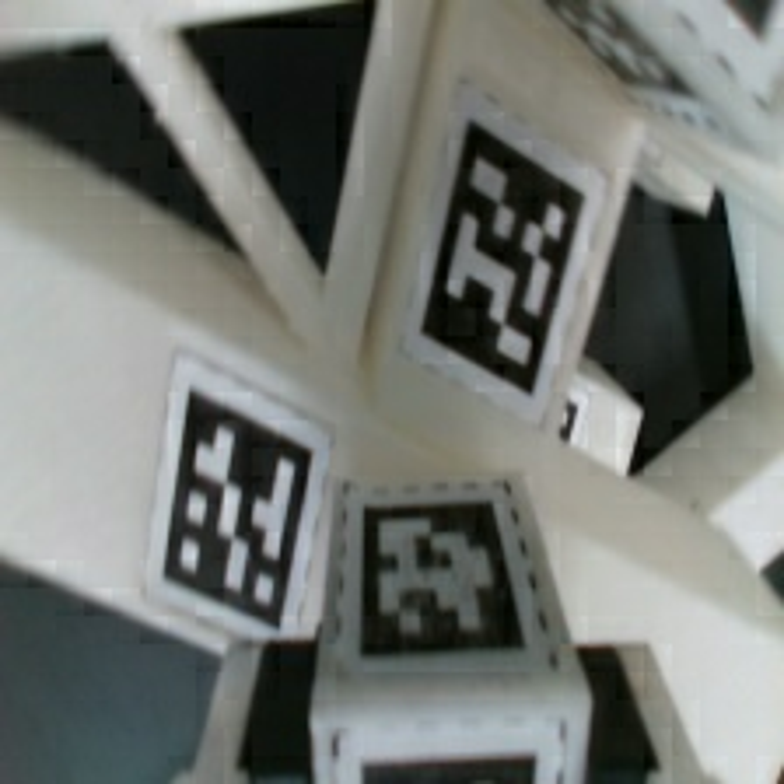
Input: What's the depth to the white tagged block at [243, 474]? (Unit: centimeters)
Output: It's about 9.4cm away.
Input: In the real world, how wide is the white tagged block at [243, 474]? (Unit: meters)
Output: Around 0.026m, I'd say.
